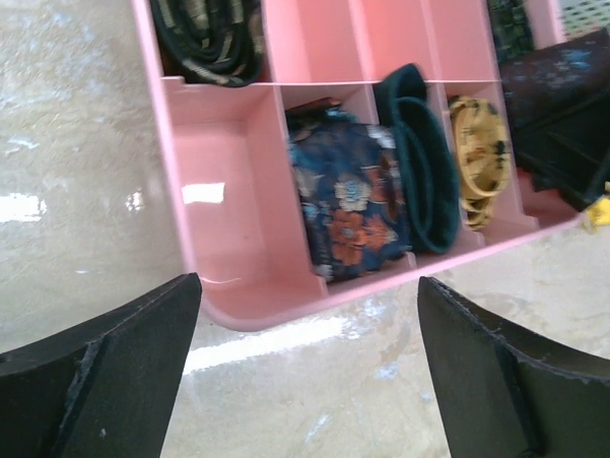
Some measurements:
the pink tray @ x=339, y=29 left/right of gripper: Right.
